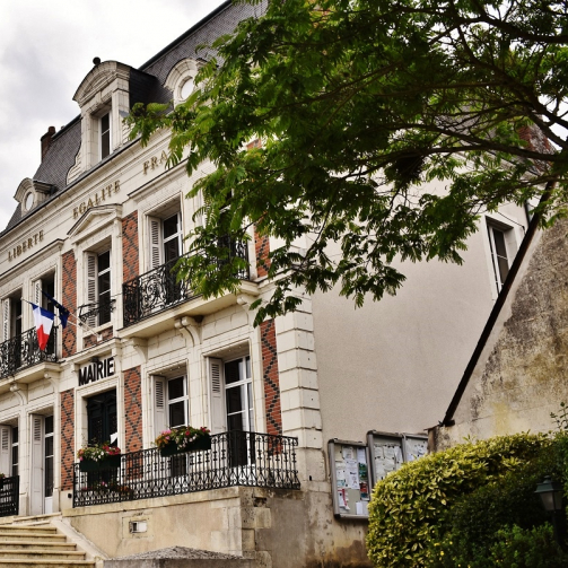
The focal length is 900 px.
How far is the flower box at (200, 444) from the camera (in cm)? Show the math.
Edge pixels: (187, 445), (211, 441)
True size ≈ 33.4 cm
Size in pixels = √((211 − 187)² + (445 − 441)²) = 24 px
Distance = focal length × true size / size in pixels = 900 × 33.4 / 24 = 1252.5 cm
